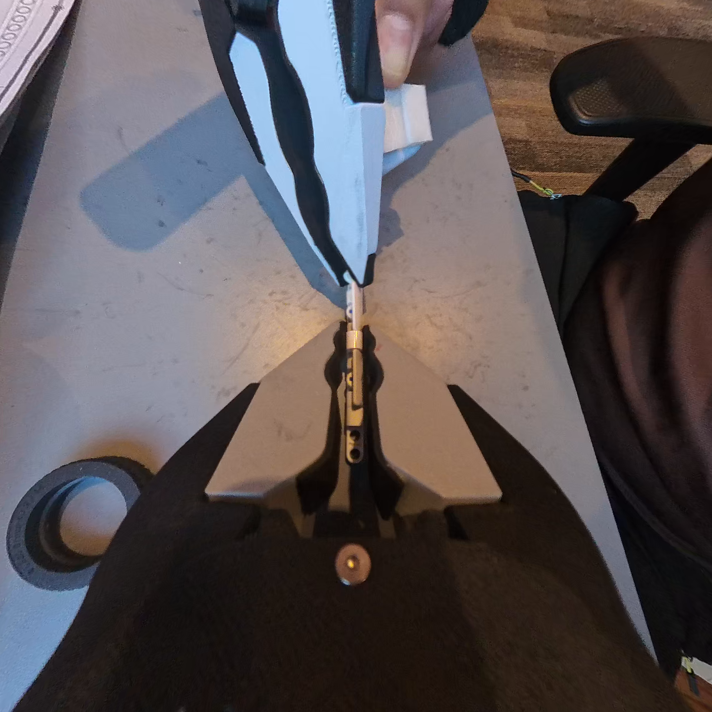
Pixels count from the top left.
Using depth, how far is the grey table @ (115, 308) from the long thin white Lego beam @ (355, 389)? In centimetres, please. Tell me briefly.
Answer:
11.7 cm or so.
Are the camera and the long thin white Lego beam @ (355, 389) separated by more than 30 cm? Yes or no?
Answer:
no
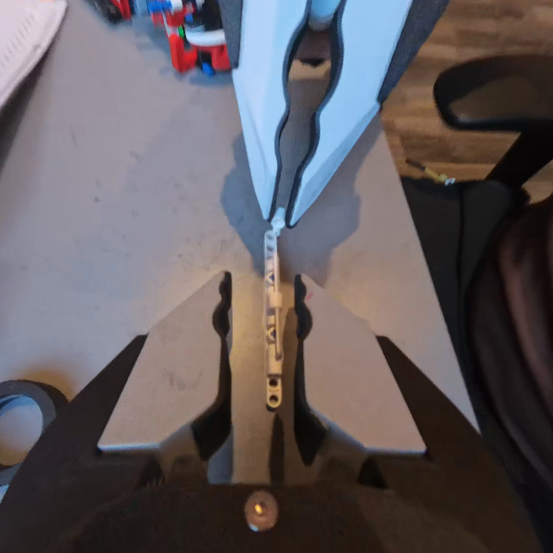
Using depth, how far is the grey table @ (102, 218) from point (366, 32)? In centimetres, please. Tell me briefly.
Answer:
16.3 cm or so.
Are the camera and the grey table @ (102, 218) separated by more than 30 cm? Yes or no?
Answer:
no
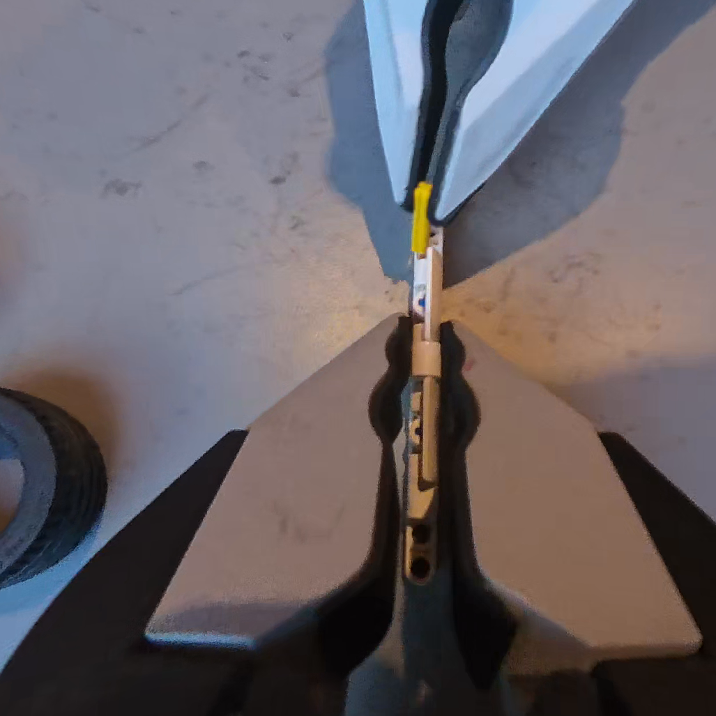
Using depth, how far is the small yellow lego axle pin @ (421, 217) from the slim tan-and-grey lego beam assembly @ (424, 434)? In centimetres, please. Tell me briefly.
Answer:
5.2 cm or so.
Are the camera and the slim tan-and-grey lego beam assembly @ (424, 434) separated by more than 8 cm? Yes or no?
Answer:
yes
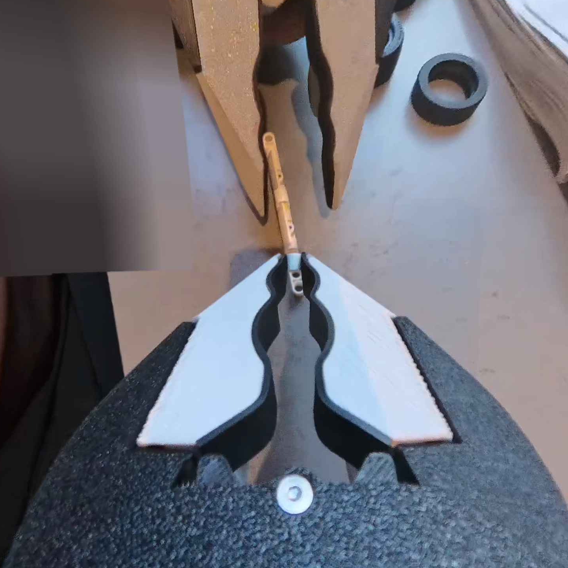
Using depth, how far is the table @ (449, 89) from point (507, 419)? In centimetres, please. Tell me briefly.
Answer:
22.2 cm or so.
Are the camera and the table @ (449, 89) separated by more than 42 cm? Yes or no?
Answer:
no
